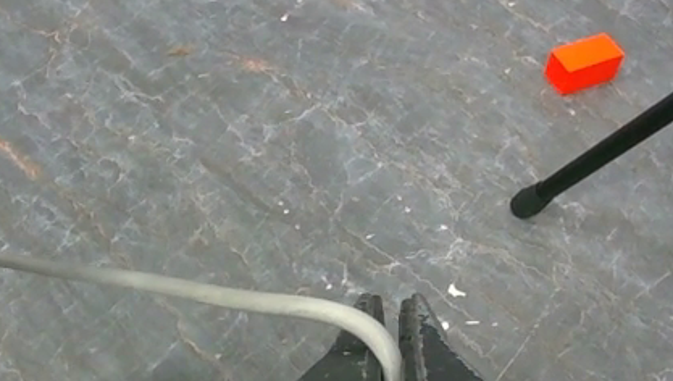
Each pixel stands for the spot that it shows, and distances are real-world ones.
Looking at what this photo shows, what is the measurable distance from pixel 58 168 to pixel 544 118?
334 mm

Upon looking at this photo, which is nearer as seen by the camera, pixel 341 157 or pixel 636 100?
pixel 341 157

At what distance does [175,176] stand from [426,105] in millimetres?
182

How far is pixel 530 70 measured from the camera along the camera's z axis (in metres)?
0.529

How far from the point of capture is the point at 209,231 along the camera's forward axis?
0.441 metres

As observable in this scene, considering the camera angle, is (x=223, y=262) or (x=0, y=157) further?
(x=0, y=157)

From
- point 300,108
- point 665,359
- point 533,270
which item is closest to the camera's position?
point 665,359

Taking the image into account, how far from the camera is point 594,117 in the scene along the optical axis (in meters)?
0.501

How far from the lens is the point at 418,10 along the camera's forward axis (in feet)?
1.865

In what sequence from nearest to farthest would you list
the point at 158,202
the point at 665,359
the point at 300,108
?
1. the point at 665,359
2. the point at 158,202
3. the point at 300,108

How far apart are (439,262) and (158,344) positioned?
0.561 ft

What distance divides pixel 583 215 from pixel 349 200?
15.5cm

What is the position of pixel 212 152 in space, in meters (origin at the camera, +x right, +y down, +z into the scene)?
(-0.081, -0.025, 0.479)

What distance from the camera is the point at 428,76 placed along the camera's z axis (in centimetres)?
52.4

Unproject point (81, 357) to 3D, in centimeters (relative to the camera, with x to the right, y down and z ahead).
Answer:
(-13.9, 9.2, 39.2)

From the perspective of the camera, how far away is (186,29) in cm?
55.1

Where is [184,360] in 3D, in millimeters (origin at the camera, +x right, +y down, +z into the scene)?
(-83, 95, 391)

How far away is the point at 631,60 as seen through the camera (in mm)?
537

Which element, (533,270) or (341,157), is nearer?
(533,270)

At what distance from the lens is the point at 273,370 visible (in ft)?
1.268

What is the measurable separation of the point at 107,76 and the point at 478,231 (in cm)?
28.7

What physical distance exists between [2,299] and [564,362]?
0.324 m

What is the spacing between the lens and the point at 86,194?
458mm
